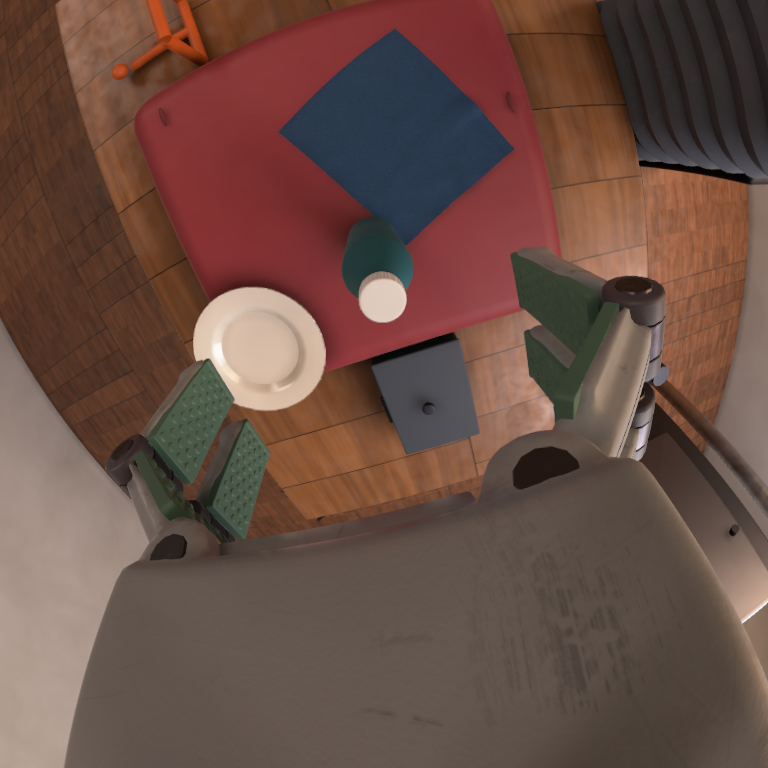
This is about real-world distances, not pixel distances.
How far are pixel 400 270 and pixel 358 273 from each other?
29 millimetres

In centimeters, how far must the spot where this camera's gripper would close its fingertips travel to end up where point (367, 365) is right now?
43.7

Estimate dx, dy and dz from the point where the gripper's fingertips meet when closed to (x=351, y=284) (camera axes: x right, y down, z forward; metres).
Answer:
(-0.020, -0.065, 0.123)

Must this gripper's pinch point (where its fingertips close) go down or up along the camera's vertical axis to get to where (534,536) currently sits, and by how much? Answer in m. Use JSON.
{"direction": "down", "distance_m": 0.022}

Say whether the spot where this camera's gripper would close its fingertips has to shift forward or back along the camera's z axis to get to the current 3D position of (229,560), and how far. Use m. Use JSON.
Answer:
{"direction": "back", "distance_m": 0.089}

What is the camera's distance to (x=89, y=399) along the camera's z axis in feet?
4.764

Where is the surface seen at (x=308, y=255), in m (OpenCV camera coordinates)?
(-0.088, -0.150, 0.394)

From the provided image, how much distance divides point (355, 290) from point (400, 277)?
1.39 inches

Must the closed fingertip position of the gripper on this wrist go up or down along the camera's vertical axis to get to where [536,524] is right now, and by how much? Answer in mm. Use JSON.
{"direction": "down", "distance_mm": 21}

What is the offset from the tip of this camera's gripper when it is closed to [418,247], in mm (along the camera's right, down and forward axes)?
(44, -153, 268)

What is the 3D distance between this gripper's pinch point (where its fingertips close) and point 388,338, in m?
0.336

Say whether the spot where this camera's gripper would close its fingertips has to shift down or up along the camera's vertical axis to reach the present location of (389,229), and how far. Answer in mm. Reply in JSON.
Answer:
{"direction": "up", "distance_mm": 130}

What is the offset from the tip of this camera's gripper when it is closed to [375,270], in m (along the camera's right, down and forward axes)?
(-0.002, -0.067, 0.096)

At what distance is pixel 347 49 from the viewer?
265mm

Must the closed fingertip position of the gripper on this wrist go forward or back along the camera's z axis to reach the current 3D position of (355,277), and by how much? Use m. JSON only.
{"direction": "forward", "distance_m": 0.111}

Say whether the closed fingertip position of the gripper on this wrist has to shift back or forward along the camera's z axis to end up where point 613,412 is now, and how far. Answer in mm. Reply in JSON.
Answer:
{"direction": "back", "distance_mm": 81}

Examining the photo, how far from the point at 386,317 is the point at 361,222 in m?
0.186

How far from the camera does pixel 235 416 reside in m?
0.603

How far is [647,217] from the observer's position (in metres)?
1.135

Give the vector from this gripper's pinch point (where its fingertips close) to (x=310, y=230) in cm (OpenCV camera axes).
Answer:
(-8.0, -16.9, 25.0)
